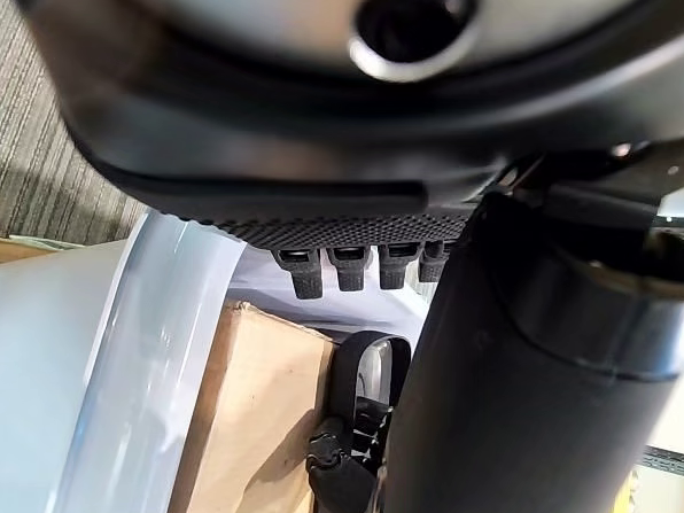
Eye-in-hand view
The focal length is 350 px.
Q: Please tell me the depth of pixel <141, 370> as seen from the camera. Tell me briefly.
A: The photo places pixel <141, 370> at a depth of 5.0 inches.
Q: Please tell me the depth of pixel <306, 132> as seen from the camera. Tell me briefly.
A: The photo places pixel <306, 132> at a depth of 2.2 inches.
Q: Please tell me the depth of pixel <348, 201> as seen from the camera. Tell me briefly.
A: The photo places pixel <348, 201> at a depth of 2.6 inches.
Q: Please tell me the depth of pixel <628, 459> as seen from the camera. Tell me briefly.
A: The photo places pixel <628, 459> at a depth of 2.2 inches.
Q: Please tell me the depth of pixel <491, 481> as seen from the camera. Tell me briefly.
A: The photo places pixel <491, 481> at a depth of 2.4 inches.
